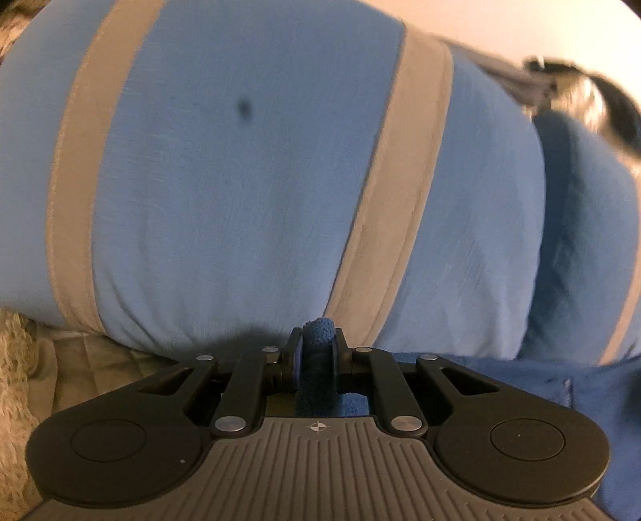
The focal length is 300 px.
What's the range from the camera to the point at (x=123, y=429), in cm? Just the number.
4.9
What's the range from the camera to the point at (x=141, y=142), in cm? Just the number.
13.7
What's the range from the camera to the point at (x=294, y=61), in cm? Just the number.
14.5
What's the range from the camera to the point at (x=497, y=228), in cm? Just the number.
19.5
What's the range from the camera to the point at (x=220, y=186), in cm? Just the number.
15.4
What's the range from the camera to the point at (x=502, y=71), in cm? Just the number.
25.5
